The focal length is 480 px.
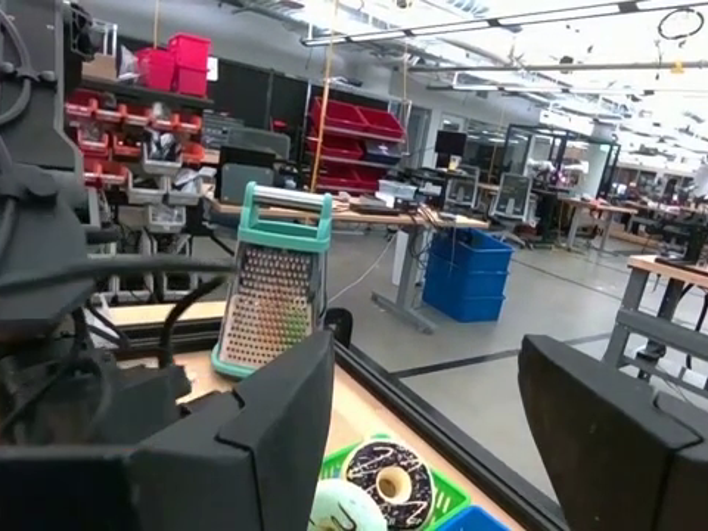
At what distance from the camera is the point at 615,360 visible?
249.0cm

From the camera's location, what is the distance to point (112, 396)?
0.752ft

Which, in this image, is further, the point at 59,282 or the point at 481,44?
the point at 481,44

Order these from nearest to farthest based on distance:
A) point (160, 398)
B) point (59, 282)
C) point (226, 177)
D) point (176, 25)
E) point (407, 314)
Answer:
point (59, 282)
point (160, 398)
point (226, 177)
point (407, 314)
point (176, 25)

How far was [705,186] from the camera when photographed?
4.885 meters

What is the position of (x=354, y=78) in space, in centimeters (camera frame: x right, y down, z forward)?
(1.5, -214.3, 548.4)

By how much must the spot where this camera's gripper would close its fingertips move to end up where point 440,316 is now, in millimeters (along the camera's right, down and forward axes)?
(620, 355, 3364)

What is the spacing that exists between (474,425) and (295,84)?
405.9cm

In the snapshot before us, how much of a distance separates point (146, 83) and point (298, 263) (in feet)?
5.906

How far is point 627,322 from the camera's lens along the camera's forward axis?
2.437m

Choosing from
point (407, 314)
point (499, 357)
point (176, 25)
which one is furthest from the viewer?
point (176, 25)

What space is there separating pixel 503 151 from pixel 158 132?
14.478 feet

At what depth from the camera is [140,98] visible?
1.974 meters

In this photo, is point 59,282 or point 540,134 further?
point 540,134

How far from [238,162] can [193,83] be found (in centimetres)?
37.8

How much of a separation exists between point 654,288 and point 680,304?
33.4 cm

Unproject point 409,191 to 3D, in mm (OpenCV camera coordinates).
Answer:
(364, -484, 3098)

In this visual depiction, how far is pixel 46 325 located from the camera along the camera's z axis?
0.700ft

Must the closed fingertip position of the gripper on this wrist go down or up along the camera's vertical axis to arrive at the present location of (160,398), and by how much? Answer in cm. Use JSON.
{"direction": "down", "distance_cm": 4.9}

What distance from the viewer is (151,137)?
2.039 m

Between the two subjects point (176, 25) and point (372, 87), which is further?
point (372, 87)

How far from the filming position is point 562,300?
431.8 cm

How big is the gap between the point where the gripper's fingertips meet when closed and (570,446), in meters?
0.037

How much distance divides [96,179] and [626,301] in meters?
2.592

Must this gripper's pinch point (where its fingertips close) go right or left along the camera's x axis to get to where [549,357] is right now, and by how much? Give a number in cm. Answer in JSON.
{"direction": "right", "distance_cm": 2.0}

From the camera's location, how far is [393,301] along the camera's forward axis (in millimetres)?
3509

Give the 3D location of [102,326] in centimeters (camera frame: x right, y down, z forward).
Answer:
(-34.2, 8.4, 66.6)
